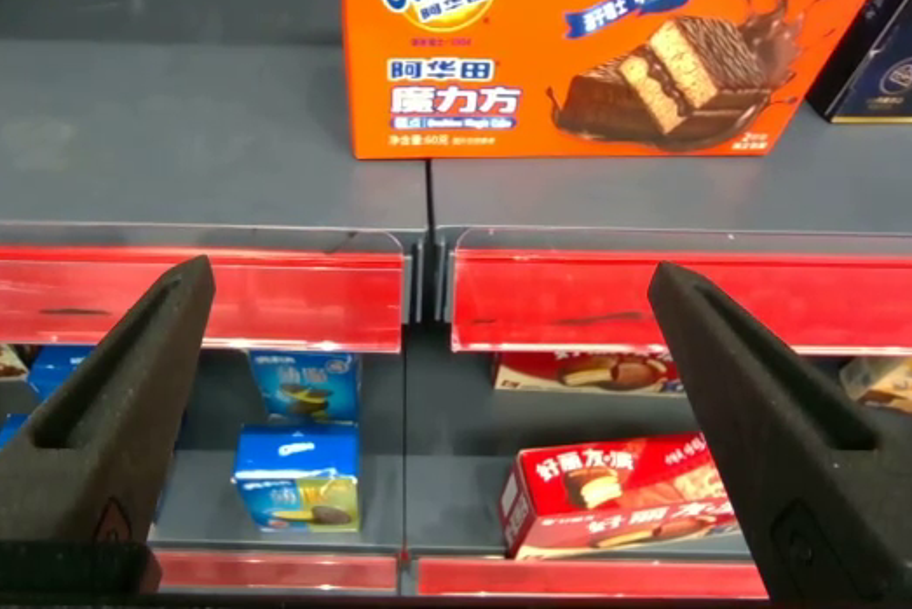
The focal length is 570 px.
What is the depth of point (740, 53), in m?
0.20
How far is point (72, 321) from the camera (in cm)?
22.3
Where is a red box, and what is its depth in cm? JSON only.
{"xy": [616, 494], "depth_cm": 45.5}
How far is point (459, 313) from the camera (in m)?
0.22
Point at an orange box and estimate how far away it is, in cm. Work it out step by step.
Pixel: (515, 68)
Edges: (347, 69), (818, 69)
Span in the image = 818 - 347 = 471 px
Real span ~ 17.4 cm
Distance from the camera = focal length * real span / span in the image = 570 * 17.4 / 471 = 21.1 cm
